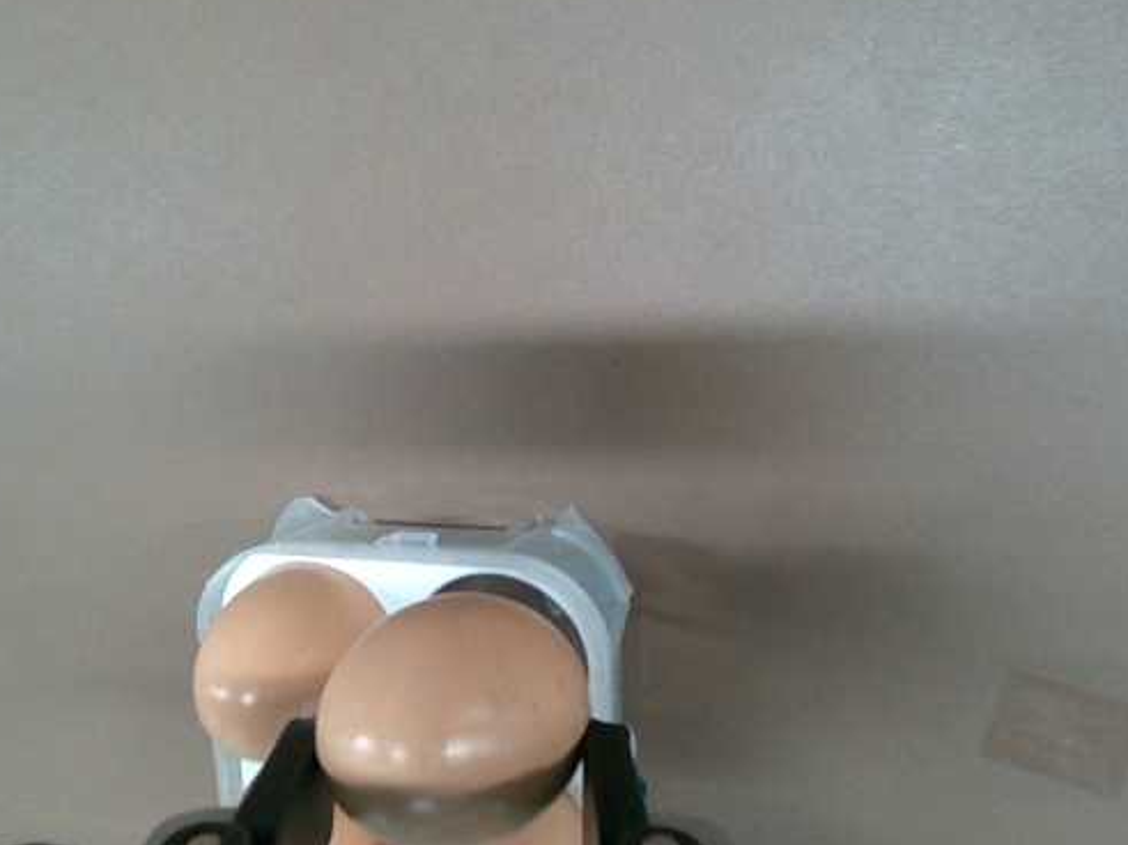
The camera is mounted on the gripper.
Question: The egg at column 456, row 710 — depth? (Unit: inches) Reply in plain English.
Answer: Around 5.3 in.

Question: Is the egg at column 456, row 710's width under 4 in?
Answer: yes

